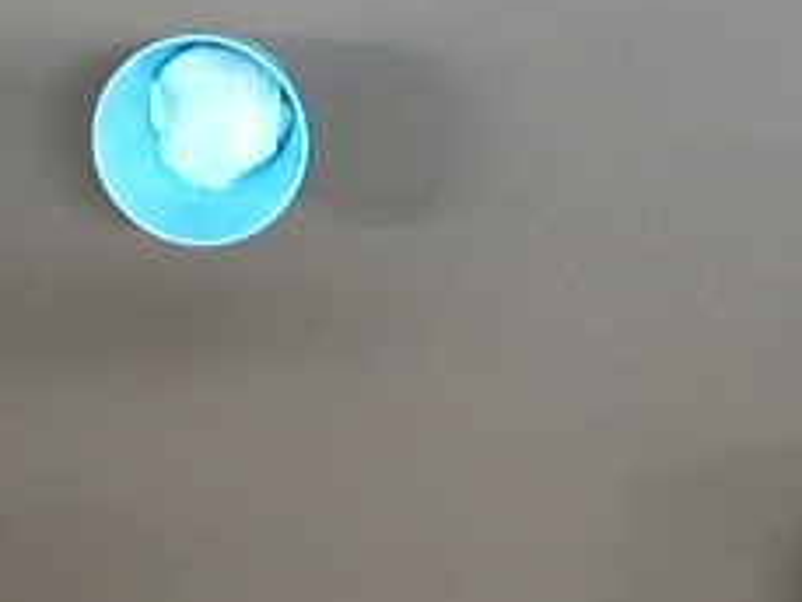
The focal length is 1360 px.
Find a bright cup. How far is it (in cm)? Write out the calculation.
Location: (187, 215)
Edge pixels: (92, 141), (306, 141)
Apparent span = 306 - 92 = 214 px
Actual span ≈ 8.4 cm
Depth = focal length · actual span / apparent span = 1360 · 8.4 / 214 = 53.4 cm
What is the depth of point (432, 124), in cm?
56.4
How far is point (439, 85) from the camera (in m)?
0.560
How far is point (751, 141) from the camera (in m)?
0.563
